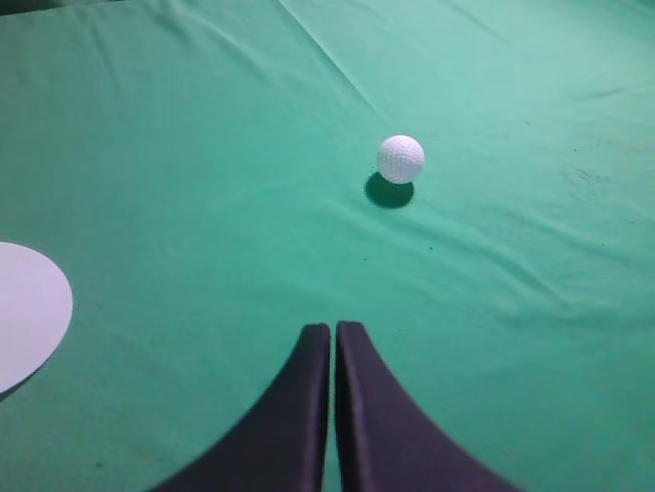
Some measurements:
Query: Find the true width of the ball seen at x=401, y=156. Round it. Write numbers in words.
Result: four centimetres
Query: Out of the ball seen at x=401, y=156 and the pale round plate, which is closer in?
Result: the pale round plate
